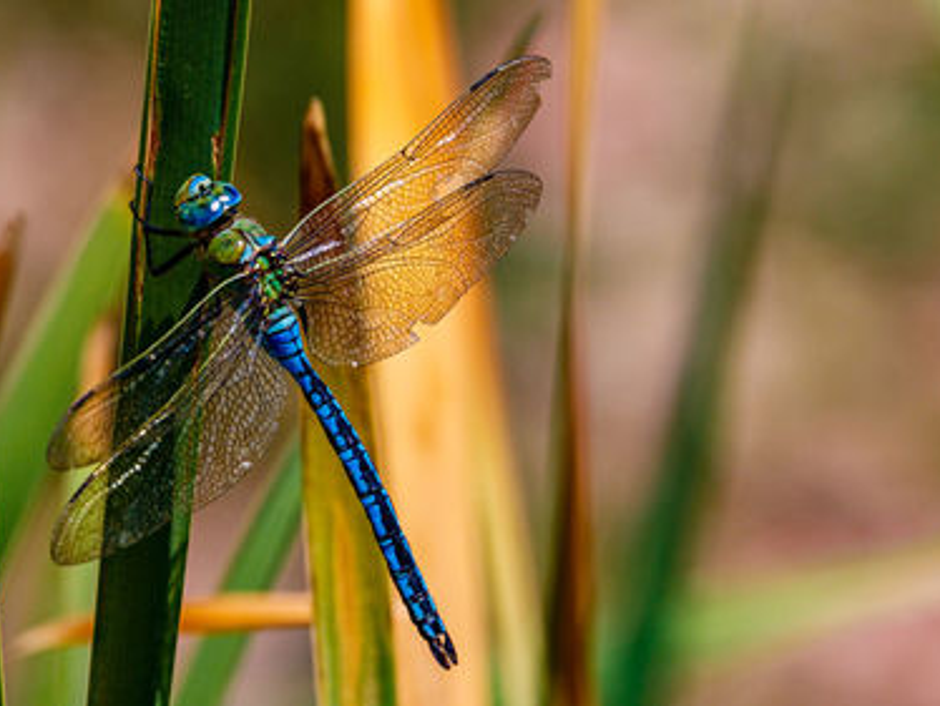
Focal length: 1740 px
The nearer to the camera, of the spot at 96,280 and the spot at 167,89, is the spot at 167,89.
Measured in 3D, the distance from the spot at 96,280 to the dragonfly at 300,322 is 1.3 inches.
The distance between the lens and the dragonfly at 300,322 is 9.7 inches.
The spot at 360,262 lies at roughly 9.6 inches from the camera.
The z-distance from the camera to the spot at 164,579 is 6.7 inches.
The spot at 360,262 lies at a distance from the spot at 164,579 of about 3.3 inches.
